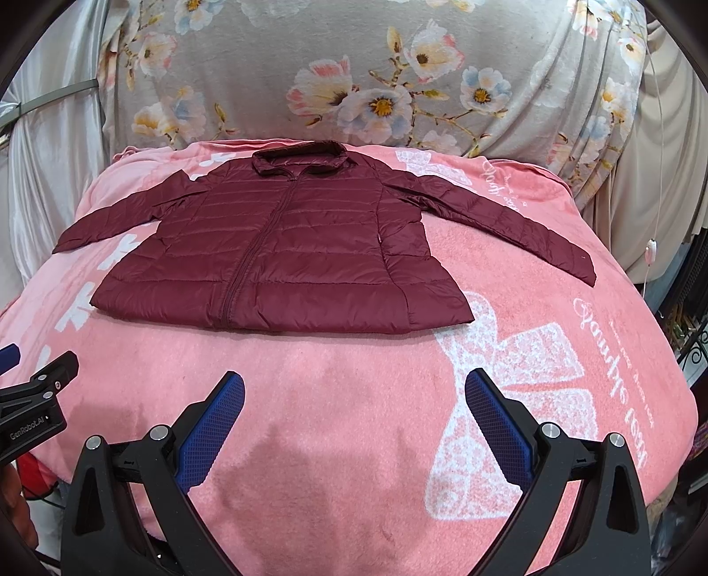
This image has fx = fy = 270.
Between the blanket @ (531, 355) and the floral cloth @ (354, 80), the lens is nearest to the blanket.
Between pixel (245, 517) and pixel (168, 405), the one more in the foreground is pixel (245, 517).
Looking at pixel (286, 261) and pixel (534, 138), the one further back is pixel (534, 138).
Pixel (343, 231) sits 15.1 in from the camera.
